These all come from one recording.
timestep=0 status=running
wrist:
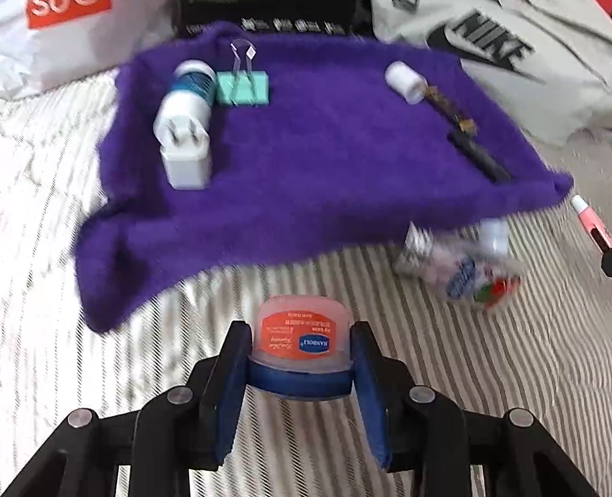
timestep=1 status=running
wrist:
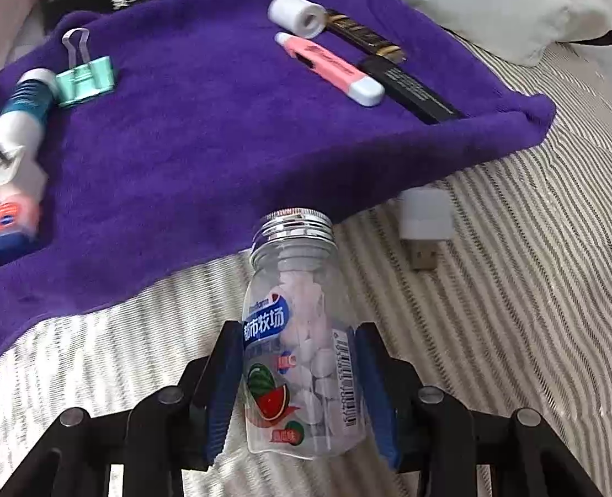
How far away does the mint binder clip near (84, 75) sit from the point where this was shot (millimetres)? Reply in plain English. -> In this image, the depth of the mint binder clip near (84, 75) is roughly 172 mm.
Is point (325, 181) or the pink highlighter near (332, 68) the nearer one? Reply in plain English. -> Comparing point (325, 181) with the pink highlighter near (332, 68), the nearer to the camera is point (325, 181).
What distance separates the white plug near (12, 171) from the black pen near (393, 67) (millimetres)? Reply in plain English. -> Straight-line distance, the white plug near (12, 171) to the black pen near (393, 67): 230 mm.
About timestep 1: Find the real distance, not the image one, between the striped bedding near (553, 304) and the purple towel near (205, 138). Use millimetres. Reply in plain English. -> The distance separating the striped bedding near (553, 304) and the purple towel near (205, 138) is roughly 203 mm.
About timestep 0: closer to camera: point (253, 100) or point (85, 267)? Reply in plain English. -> Of point (85, 267) and point (253, 100), the one nearer the lens is point (85, 267).
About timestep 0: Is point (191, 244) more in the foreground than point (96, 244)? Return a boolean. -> False
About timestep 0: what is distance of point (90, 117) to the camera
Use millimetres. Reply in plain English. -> The z-distance from the camera to point (90, 117) is 246 mm.
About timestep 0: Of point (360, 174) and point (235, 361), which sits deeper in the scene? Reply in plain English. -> Of the two, point (360, 174) and point (235, 361), the farther is point (360, 174).
